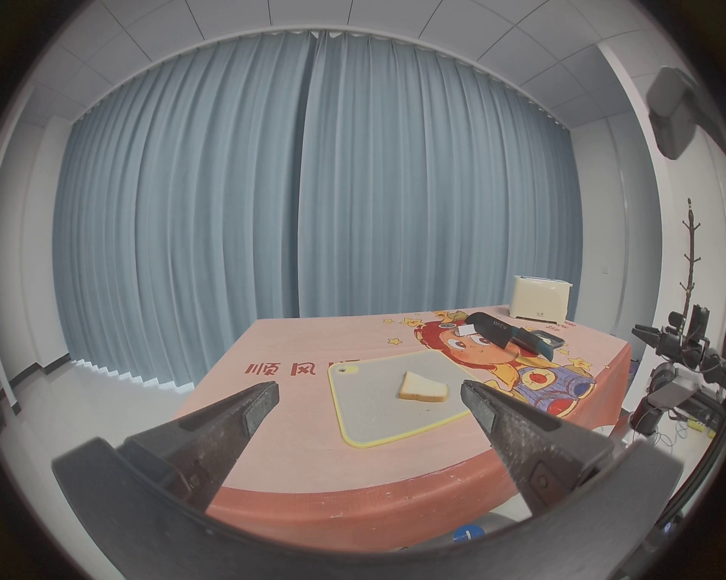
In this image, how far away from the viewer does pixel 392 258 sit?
1208 millimetres

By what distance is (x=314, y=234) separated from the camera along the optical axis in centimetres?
110.6

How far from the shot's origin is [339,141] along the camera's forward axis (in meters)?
1.010

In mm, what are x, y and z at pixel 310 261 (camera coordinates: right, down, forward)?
(-304, -163, 1121)

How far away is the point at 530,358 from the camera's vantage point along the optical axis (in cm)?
36.5

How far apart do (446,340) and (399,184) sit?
1018mm

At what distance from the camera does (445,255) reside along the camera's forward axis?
4.198 ft

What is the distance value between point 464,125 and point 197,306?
2.315 metres

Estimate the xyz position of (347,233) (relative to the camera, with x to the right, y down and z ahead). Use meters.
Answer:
(-0.094, -0.342, 1.166)

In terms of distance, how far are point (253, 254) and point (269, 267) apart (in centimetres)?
12.1

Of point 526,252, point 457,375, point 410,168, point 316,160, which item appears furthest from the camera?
point 526,252

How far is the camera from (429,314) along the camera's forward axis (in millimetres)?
727

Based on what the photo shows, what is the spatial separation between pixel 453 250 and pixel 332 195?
86.6cm

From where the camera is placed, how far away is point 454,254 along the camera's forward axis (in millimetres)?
1261

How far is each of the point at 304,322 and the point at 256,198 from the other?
2.762 ft

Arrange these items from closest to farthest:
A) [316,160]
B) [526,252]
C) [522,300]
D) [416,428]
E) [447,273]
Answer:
1. [416,428]
2. [522,300]
3. [316,160]
4. [447,273]
5. [526,252]

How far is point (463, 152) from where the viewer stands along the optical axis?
1.175 meters

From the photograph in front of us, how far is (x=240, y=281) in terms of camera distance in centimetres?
107.3

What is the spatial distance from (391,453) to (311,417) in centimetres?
12.3

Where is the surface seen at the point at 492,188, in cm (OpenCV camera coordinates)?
(100.4, -78.8, 125.4)

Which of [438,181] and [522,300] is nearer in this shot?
[522,300]

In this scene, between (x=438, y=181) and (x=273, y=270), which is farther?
(x=438, y=181)

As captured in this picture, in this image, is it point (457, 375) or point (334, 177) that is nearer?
point (457, 375)
